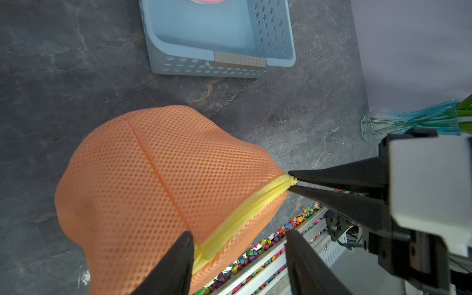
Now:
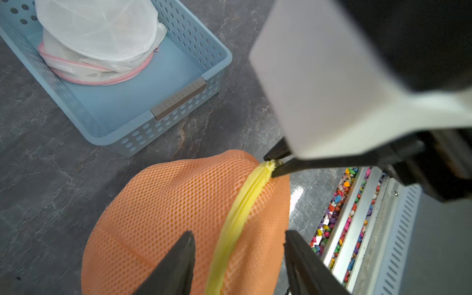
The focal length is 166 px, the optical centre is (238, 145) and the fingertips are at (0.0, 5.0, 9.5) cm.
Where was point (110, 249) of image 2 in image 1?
[130, 147]
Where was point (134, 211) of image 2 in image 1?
[167, 133]
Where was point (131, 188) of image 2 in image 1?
[169, 112]
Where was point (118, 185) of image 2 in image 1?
[129, 90]
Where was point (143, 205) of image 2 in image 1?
[176, 134]
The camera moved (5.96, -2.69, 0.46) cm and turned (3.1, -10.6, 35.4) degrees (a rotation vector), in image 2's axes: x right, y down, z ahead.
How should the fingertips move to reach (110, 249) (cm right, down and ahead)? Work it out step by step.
Match in image 1: (130, 147)
Lens distortion: small
With the camera's turn undone = (130, 147) rotated by (-3.1, 10.6, -35.4) degrees = (188, 204)
Shift in x = 188 - 110 = 78 px
Pixels from centre = 188 - 238 = -50 px
Depth = (focal length * move right - pixels from centre * move ahead) / shift = (166 * 5.96 - (-50) * 0.46) / 78 = (989.36 - (-23)) / 78 = 1012.36 / 78 = 13.0 cm
Right of the camera: about -10.1 cm
Down from the camera: about 7.7 cm
Offset = (right, down, depth) - fingertips = (-10.1, 7.7, 13.0) - (0.0, 5.0, 9.5) = (-10.1, 2.7, 3.5) cm
Is that point where the fingertips would close? no
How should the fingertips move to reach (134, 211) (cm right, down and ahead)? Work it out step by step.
Match in image 1: (167, 133)
Lens distortion: small
With the camera's turn undone = (167, 133) rotated by (-3.1, 10.6, -35.4) degrees = (207, 174)
Shift in x = 207 - 134 = 73 px
Pixels from centre = 207 - 238 = -31 px
Depth = (focal length * move right - pixels from centre * move ahead) / shift = (166 * 5.96 - (-31) * 0.46) / 73 = (989.36 - (-14.26)) / 73 = 1003.62 / 73 = 13.7 cm
Right of the camera: about -8.5 cm
Down from the camera: about 5.1 cm
Offset = (right, down, depth) - fingertips = (-8.5, 5.1, 13.7) - (0.0, 5.0, 9.5) = (-8.5, 0.1, 4.2) cm
Is that point where the fingertips would close? no
